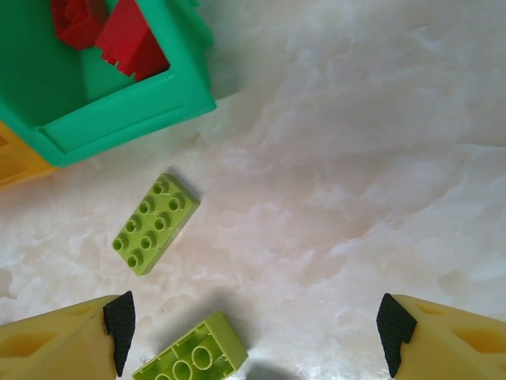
- What about the orange rectangular plastic bin at <21, 165>, within 500 mm of the jaw tips?
a. No
b. Yes
- b
- Find the offset of the green container at <67, 102> from the fingertip point, expressed in the gripper frame.
a. right: 129 mm, up: 36 mm and forward: 153 mm
b. right: 129 mm, down: 36 mm and forward: 153 mm
c. left: 129 mm, down: 36 mm and forward: 153 mm
d. left: 129 mm, up: 36 mm and forward: 153 mm
- d
